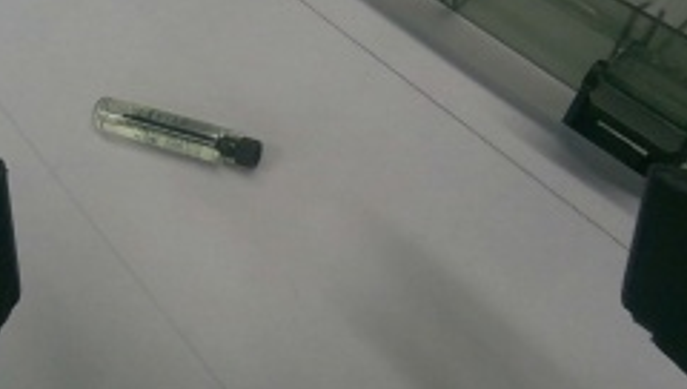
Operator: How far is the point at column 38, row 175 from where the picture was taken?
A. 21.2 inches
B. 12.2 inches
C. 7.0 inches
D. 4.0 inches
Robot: C. 7.0 inches
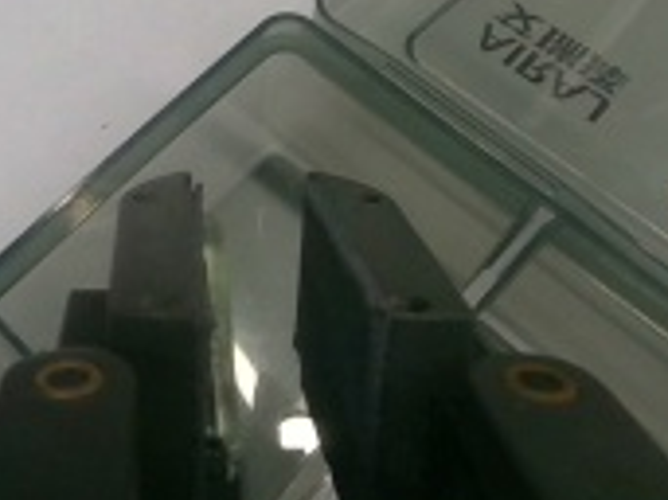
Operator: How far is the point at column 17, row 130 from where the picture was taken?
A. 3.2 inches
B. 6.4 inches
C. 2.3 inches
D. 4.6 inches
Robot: B. 6.4 inches
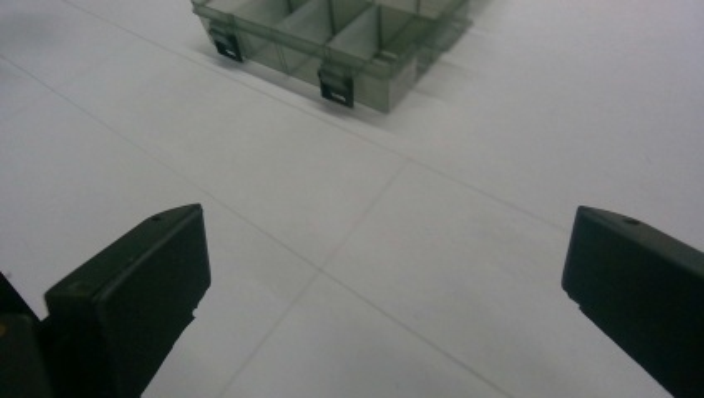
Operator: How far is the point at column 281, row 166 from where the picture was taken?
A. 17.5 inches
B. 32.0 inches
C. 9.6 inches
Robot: C. 9.6 inches
